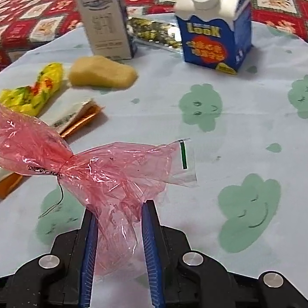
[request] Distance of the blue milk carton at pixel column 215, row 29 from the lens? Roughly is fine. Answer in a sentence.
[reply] It's about 26 cm away.
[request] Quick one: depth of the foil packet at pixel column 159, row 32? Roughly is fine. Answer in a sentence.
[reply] Its depth is about 35 cm.
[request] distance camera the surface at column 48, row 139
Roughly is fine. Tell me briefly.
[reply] About 13 cm.
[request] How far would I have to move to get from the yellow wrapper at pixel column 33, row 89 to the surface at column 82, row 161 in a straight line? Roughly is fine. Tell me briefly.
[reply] Estimated: 21 cm.
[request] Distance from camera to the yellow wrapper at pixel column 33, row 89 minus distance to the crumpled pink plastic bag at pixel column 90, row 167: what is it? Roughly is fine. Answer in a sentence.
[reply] It's 16 cm deeper.
